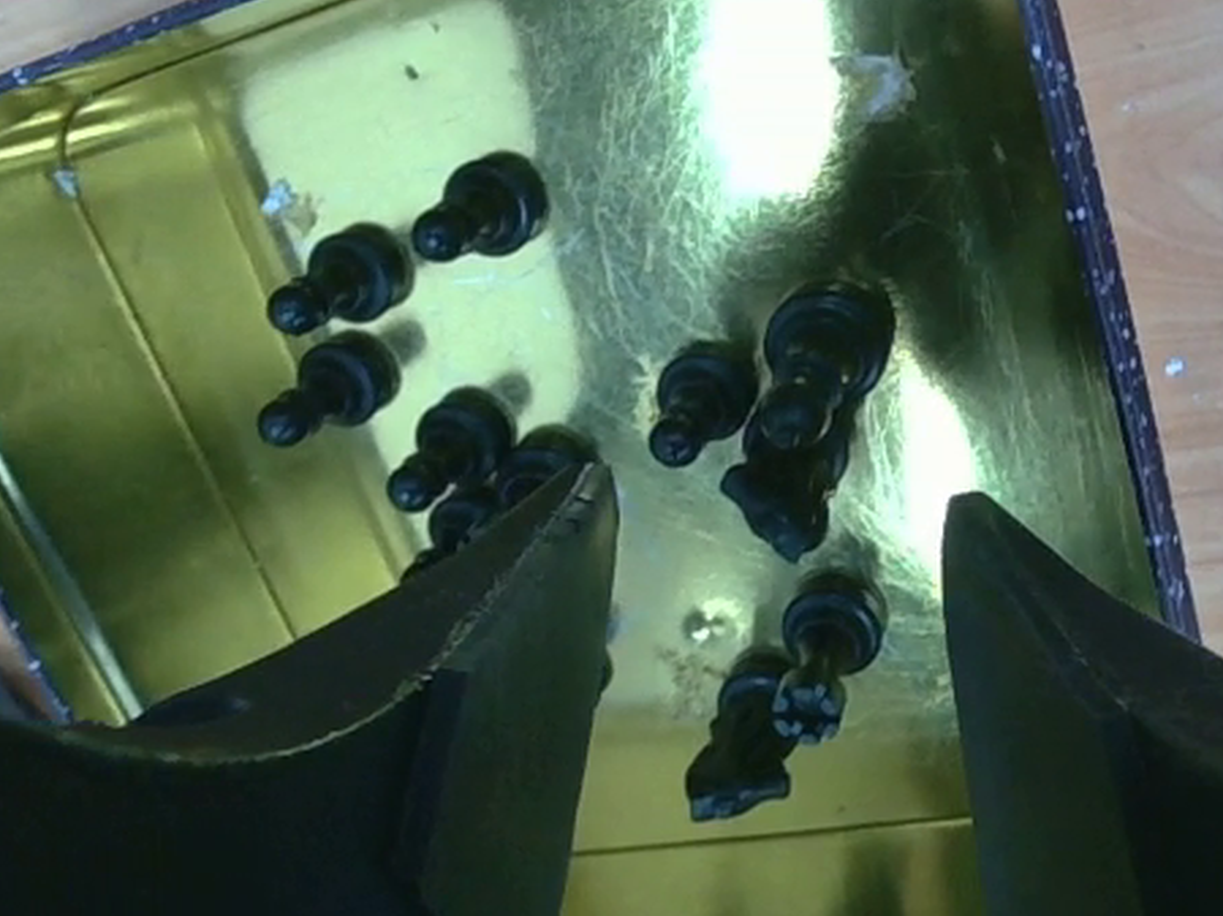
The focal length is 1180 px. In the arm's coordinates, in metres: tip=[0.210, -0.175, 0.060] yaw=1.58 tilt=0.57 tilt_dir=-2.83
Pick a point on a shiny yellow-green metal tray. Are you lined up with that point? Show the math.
Shiny yellow-green metal tray: at (729, 12)
Going straight down, the gripper lands at: (819, 413)
Error right in the picture ~ -0.016 m
Error up in the picture ~ 0.059 m
Picture right, in the arm's axes = (cos(yaw), sin(yaw)) = (cos(1.58), sin(1.58)) = (-0.009, 1.000)
Picture up, in the arm's axes = (-sin(yaw), cos(yaw)) = (-1.000, -0.009)
Move = error right * picture right + error up * picture up = -0.016 * (-0.009, 1.000) + 0.059 * (-1.000, -0.009) = (-0.059, -0.017) m
New position = tip + move = (0.210, -0.175) + (-0.059, -0.017) = (0.151, -0.192) m
Length of the move = sqrt((-0.059)**2 + (-0.017)**2) = 0.061 m
Lined up (within 0.02 m)? 0.061 >= 0.02, so no
